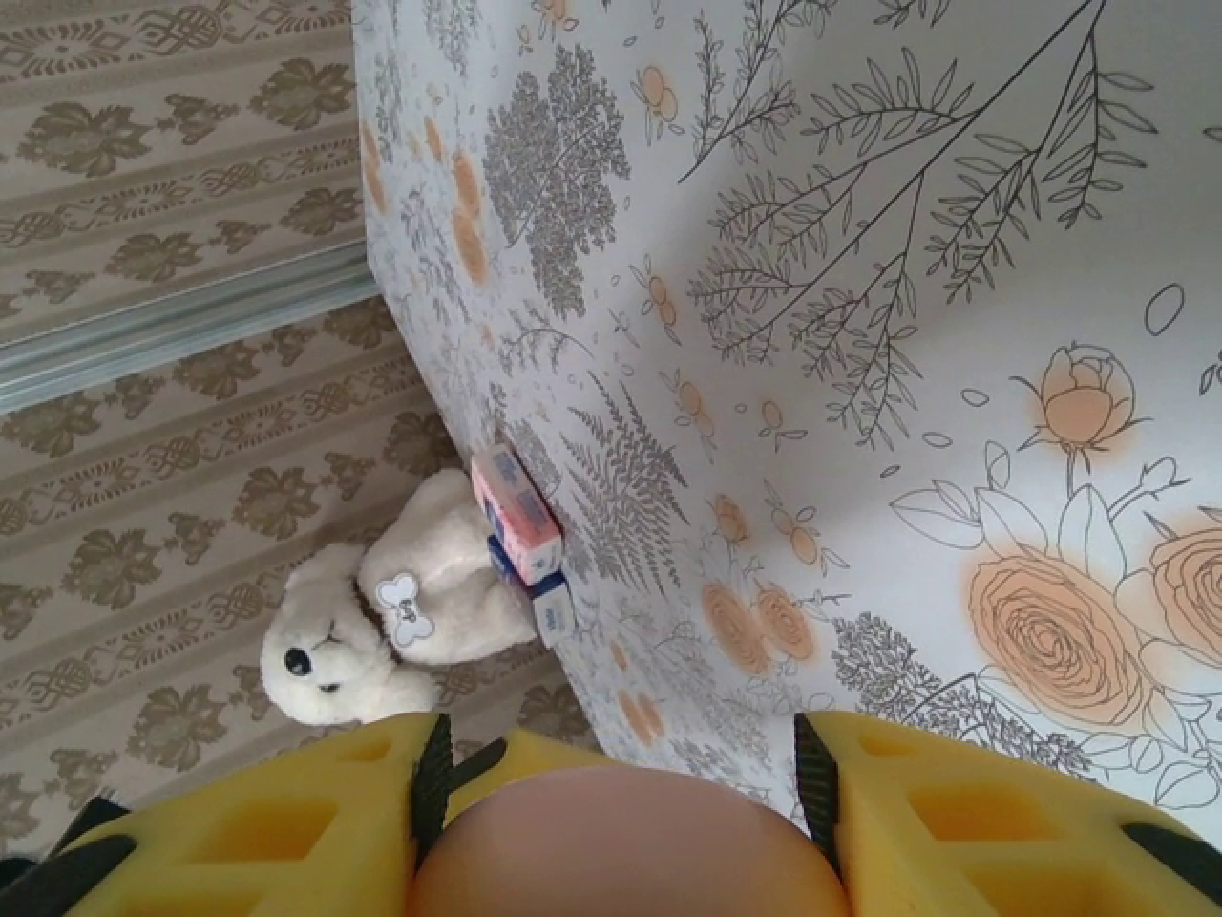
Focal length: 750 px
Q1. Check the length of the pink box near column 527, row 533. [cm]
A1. 8.8

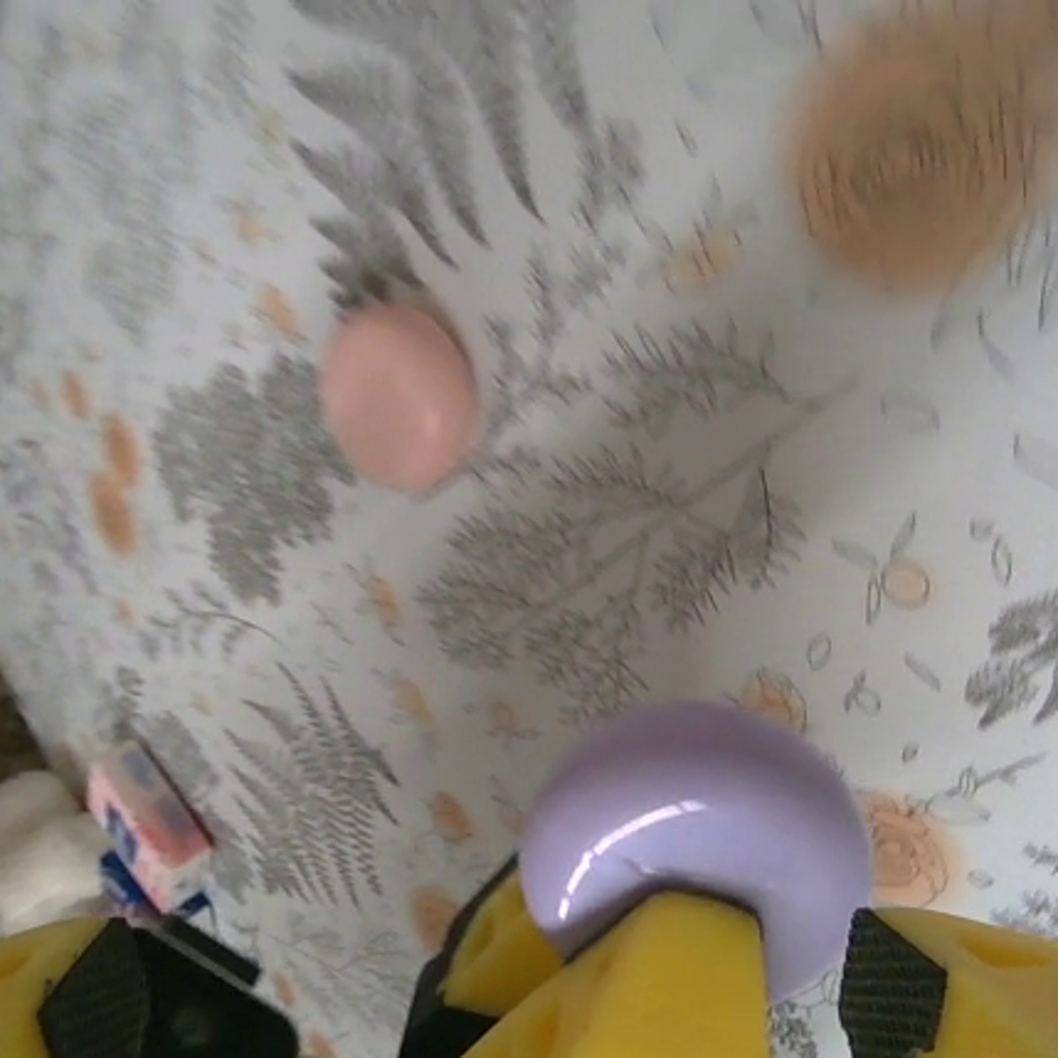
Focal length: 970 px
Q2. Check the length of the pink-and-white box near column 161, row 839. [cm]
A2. 8.7

